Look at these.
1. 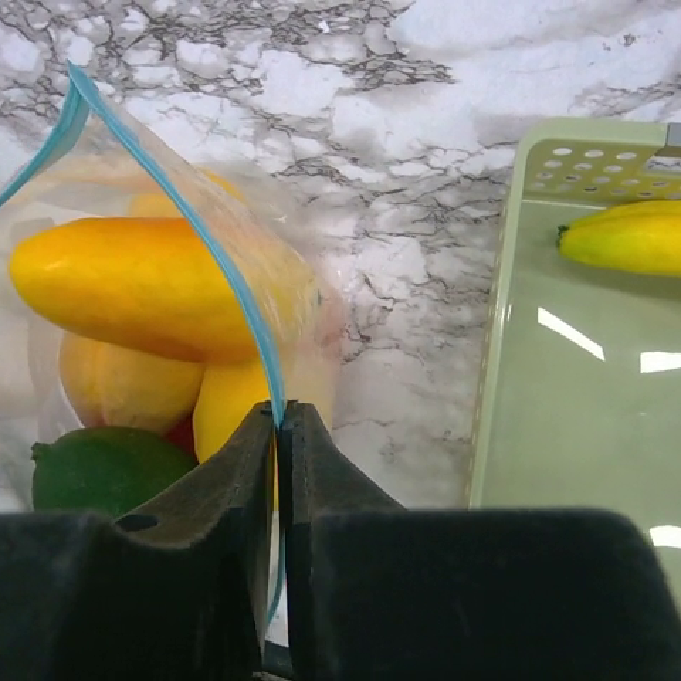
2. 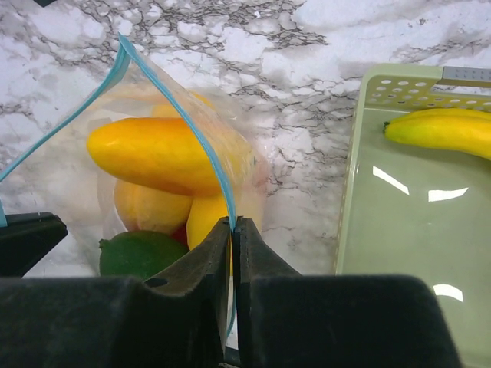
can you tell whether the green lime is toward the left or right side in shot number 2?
Left.

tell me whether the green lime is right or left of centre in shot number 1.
Left.

